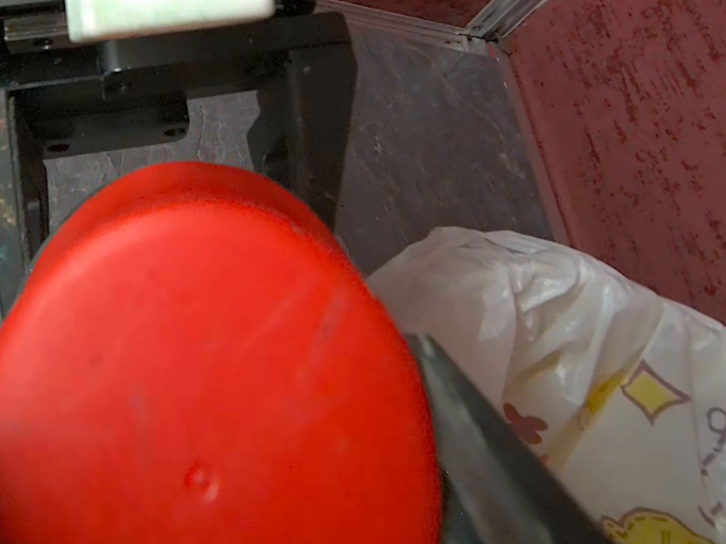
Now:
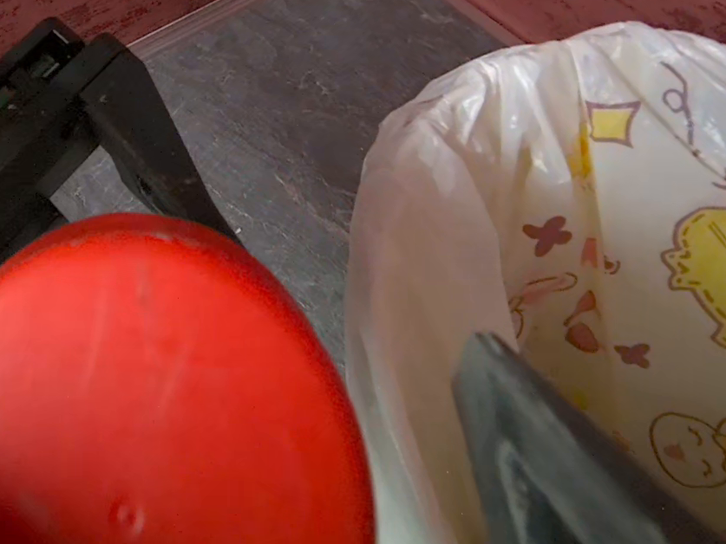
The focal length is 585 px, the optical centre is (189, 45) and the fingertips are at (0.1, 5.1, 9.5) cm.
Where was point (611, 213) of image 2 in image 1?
[586, 454]
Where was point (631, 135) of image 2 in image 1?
[659, 416]
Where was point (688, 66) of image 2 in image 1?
out of view
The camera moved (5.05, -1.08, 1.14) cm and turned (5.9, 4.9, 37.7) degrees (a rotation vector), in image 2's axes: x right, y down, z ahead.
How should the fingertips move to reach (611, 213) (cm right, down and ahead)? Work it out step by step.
Match in image 1: (586, 454)
Lens distortion: small, but non-square pixels can throw off triangulation
Estimated depth ≈ 27.1 cm
Right of the camera ≈ 19.6 cm
Down from the camera ≈ 7.3 cm
From the fingertips = (right, down, depth) - fingertips = (19.6, 7.3, 27.1) - (0.1, 5.1, 9.5) = (19.5, 2.2, 17.6) cm
Between the fingers? no
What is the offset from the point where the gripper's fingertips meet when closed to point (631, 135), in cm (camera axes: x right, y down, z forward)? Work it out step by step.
Match in image 1: (659, 416)
Lens distortion: small, but non-square pixels can throw off triangulation
Estimated depth ≈ 25.6 cm
Right of the camera ≈ 19.4 cm
Down from the camera ≈ 3.7 cm
From the fingertips = (right, down, depth) - fingertips = (19.4, 3.7, 25.6) - (0.1, 5.1, 9.5) = (19.3, -1.4, 16.1) cm
Between the fingers? no
